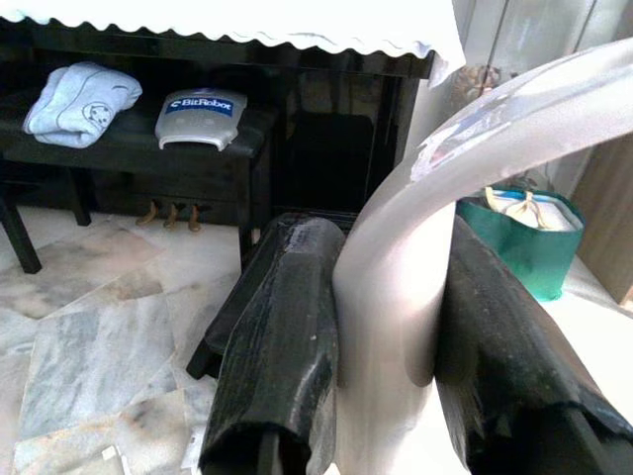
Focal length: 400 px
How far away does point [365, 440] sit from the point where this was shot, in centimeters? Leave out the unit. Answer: 8.0
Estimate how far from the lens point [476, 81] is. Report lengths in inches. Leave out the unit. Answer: 46.7
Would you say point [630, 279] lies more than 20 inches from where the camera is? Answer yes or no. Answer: Yes
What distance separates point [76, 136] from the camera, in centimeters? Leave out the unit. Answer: 79.3
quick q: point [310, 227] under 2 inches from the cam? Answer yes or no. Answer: No
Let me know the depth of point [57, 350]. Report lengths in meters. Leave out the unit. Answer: 0.896
